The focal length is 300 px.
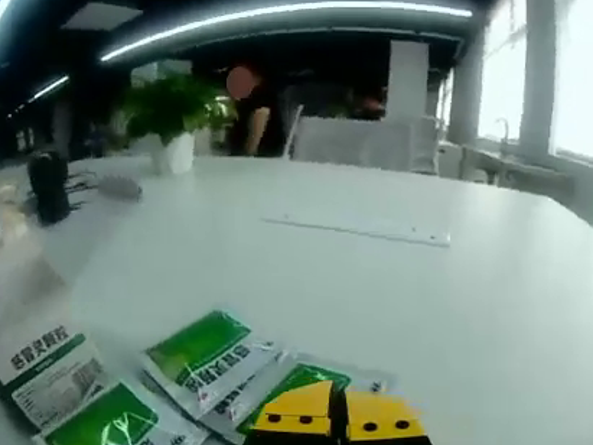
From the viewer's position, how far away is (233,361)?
172mm

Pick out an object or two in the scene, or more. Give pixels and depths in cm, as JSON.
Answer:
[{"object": "potted plant", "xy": [169, 107], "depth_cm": 75.1}, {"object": "white table", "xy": [479, 317], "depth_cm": 23.6}]

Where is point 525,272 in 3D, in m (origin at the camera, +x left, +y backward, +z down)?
(-0.292, -0.308, 0.062)

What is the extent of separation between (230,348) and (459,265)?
28.9 cm

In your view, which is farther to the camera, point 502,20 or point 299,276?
point 502,20

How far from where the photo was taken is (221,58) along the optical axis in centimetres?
442.3

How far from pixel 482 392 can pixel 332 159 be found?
103.7 cm

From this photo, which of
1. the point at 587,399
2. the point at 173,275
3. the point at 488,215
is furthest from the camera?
the point at 488,215

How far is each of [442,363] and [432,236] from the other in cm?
27.4

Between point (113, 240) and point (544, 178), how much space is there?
172.9 cm

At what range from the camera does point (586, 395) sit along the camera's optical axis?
120mm

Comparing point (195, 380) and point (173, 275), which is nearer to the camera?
point (195, 380)

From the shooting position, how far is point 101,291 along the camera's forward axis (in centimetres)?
27.8

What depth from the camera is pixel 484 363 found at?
180 millimetres

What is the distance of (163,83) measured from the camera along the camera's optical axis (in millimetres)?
739

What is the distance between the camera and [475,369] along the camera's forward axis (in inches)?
6.94

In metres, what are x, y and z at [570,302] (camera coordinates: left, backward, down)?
(-0.307, -0.234, 0.090)

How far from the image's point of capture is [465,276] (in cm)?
30.9
